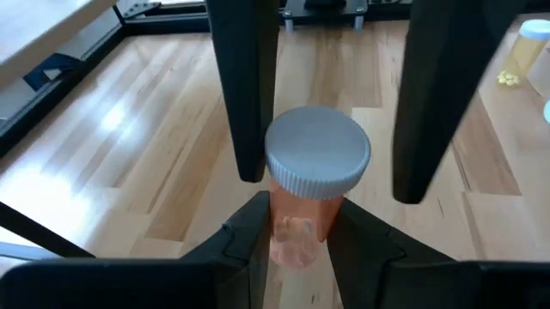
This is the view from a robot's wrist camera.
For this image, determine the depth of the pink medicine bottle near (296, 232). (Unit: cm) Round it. 9 cm
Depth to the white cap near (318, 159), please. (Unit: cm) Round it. 7 cm
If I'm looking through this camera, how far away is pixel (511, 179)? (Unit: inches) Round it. 9 in
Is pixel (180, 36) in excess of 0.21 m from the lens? yes
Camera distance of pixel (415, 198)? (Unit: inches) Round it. 3 in
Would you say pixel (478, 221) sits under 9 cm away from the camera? no
